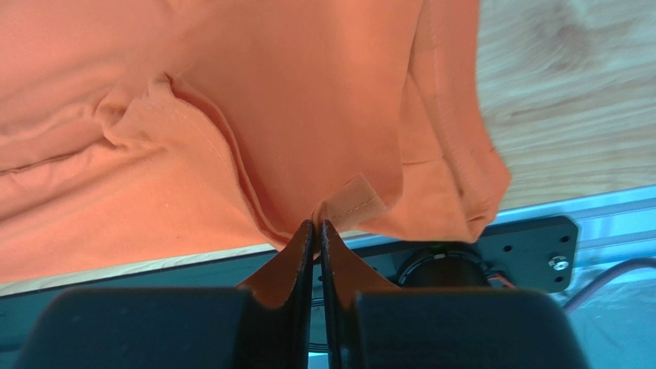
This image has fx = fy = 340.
Compute the depth of pixel <638, 93> in camera coordinates. Tell me briefly. Answer: 20.8 cm from the camera.
What is the depth value of pixel <176, 129>? Tell me briefly. Answer: Maybe 21.0 cm.
Is it the case that pixel <182, 282> lies farther from the camera than pixel <253, 76>? (Y/N) Answer: Y
Please tell me whether pixel <366, 156> or pixel <285, 10> is farther from the camera. Tell me briefly. Answer: Probably pixel <366, 156>.
What depth does the camera see pixel <297, 26> at? Tell me briefly. Answer: Looks like 18.9 cm.
